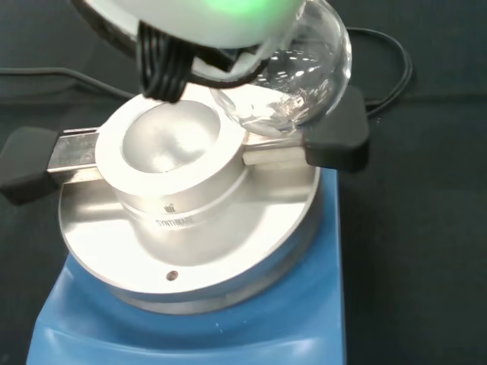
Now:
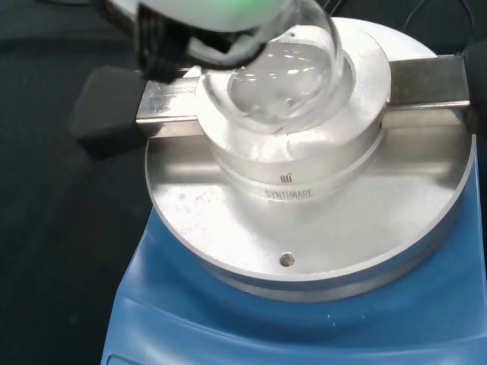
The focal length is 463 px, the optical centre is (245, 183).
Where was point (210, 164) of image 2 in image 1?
[114, 203]
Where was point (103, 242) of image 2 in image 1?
[33, 286]
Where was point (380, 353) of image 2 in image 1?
[255, 349]
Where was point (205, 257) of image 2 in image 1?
[106, 280]
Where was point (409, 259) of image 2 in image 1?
[273, 268]
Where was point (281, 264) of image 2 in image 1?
[168, 279]
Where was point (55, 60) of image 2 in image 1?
out of view
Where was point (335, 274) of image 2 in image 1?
[211, 282]
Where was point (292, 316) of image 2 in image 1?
[187, 327]
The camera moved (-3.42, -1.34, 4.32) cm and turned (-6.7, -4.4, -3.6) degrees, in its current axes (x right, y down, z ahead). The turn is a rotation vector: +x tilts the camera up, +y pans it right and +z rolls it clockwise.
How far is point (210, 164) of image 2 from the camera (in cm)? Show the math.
Same point in image 1: (114, 203)
Lens distortion: small
Without the rotation = (114, 203) rotated by (6.7, 4.4, 3.6) degrees = (152, 142)
Shift in x = 152 − 210 = -58 px
Pixels from centre = 152 − 245 = -93 px
Depth = (focal length × move right − pixels from centre × move ahead) ÷ shift = (463 × (-3.42) − (-93) × 4.32) ÷ (-58) = (-1583.46 − (-401.76)) ÷ (-58) = -1181.7 ÷ (-58) = 20.4 cm
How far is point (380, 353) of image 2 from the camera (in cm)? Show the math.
Same point in image 1: (255, 349)
Lens distortion: small
Without the rotation = (255, 349) rotated by (6.7, 4.4, 3.6) degrees = (281, 292)
Shift in x = 281 − 380 = -99 px
Pixels from centre = 281 − 245 = 36 px
Depth = (focal length × move right − pixels from centre × move ahead) ÷ shift = (463 × (-3.42) − 36 × 4.32) ÷ (-99) = (-1583.46 − 155.52) ÷ (-99) = -1738.98 ÷ (-99) = 17.6 cm
